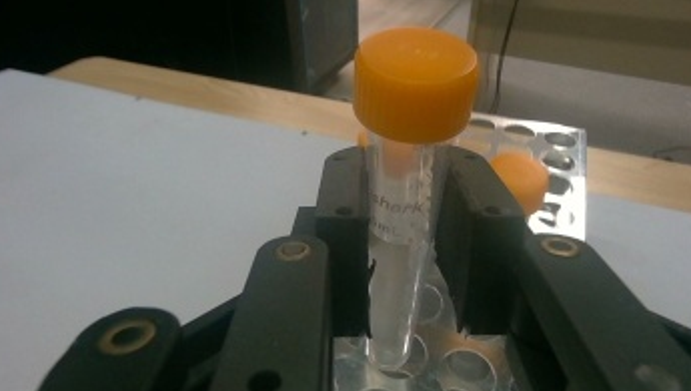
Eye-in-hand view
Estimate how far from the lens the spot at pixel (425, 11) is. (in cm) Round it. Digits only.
292

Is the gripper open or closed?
Closed around a tube

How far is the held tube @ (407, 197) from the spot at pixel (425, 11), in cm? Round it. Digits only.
316

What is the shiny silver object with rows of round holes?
A metal tube rack

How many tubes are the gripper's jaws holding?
The jaws are holding one tube.

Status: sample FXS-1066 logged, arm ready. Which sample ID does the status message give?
The sample ID is FXS-1066.

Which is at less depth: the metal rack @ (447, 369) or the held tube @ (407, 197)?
held tube

